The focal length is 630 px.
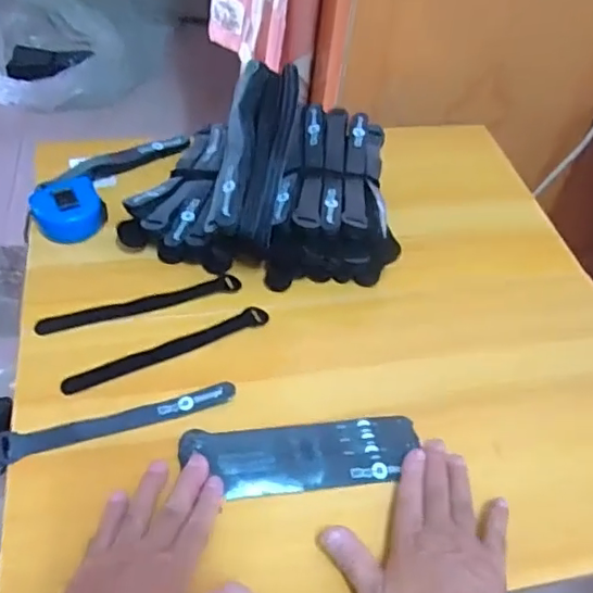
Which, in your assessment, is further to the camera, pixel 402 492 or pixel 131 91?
pixel 131 91

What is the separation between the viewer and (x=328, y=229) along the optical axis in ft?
2.00

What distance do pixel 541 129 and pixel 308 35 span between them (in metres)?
0.39

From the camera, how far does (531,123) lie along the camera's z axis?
97.7 cm

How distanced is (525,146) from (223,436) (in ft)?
2.40

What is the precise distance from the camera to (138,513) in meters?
0.47

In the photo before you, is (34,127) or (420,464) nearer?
(420,464)

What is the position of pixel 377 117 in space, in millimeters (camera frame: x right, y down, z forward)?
(116, -255, 900)

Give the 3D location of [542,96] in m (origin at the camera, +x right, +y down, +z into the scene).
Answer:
(0.371, -0.302, 0.950)

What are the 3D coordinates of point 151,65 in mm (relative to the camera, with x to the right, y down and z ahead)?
(-391, -623, 1700)

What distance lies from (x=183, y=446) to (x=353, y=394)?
178mm

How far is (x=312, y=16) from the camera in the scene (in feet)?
3.07

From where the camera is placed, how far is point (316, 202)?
633mm

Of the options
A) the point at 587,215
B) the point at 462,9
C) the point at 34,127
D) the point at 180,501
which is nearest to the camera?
the point at 180,501

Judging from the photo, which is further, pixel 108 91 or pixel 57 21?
pixel 57 21

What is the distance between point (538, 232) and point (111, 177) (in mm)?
515

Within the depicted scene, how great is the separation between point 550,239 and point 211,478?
0.50m

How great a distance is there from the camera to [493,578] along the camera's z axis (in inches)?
17.03

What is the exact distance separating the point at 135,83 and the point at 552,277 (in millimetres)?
1327

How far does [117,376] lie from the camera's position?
1.891ft

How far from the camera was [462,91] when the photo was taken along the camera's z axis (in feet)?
3.00

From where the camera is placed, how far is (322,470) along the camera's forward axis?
0.52 meters

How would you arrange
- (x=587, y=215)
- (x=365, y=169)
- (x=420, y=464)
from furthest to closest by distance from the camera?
(x=587, y=215)
(x=365, y=169)
(x=420, y=464)
